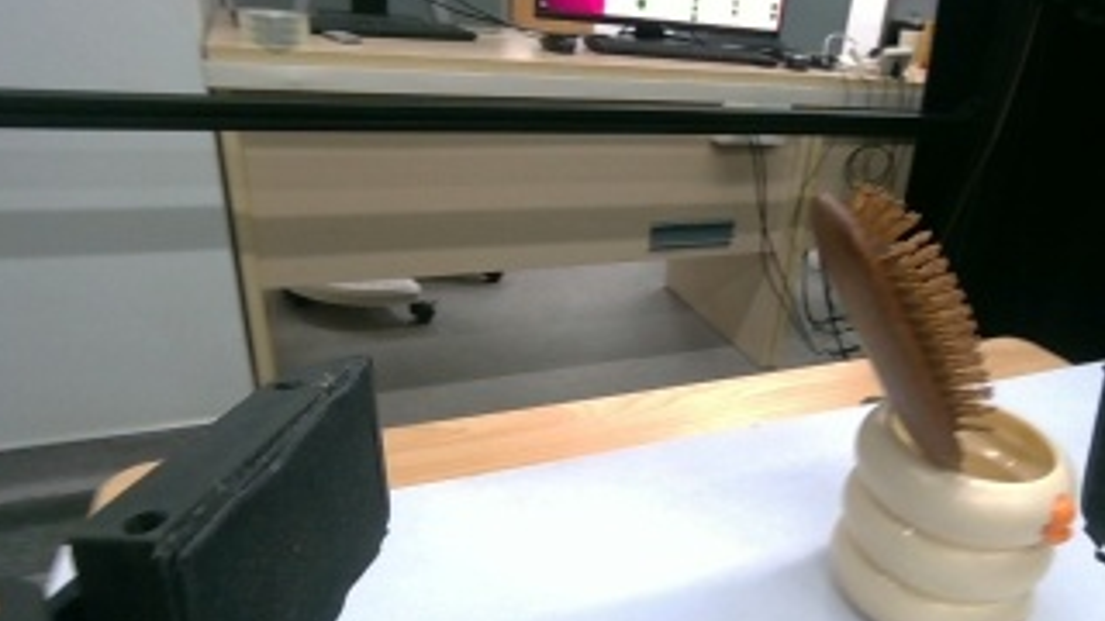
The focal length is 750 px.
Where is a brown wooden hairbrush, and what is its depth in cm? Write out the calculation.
Location: (882, 260)
Opposite edges: (863, 343), (964, 298)
Size in pixels = √((964 − 863)² + (343 − 298)²) = 111 px
Physical size ≈ 4.3 cm
Distance from the camera = focal length × physical size / size in pixels = 750 × 4.3 / 111 = 29.1 cm
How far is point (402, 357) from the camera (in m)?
1.817
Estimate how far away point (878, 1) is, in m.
4.385
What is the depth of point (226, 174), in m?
1.252
